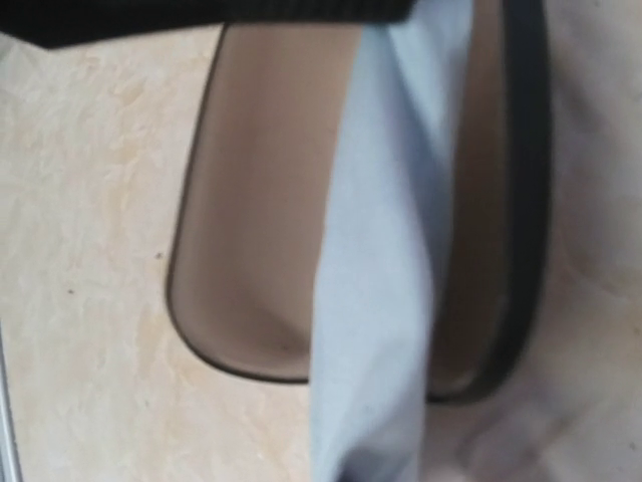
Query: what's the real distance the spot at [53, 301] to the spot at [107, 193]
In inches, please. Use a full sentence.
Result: Taking depth into account, the spot at [53, 301] and the spot at [107, 193] are 2.4 inches apart.
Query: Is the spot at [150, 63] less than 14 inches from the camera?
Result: Yep.
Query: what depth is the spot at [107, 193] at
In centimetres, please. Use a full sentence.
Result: Measured from the camera, the spot at [107, 193] is 24.1 centimetres away.
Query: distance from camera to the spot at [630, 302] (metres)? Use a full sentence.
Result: In camera coordinates, the spot at [630, 302] has a depth of 0.116 metres.
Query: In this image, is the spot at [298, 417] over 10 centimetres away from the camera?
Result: Yep.
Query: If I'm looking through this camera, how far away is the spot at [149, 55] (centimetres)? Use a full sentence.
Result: From where the picture was taken, the spot at [149, 55] is about 25.8 centimetres away.
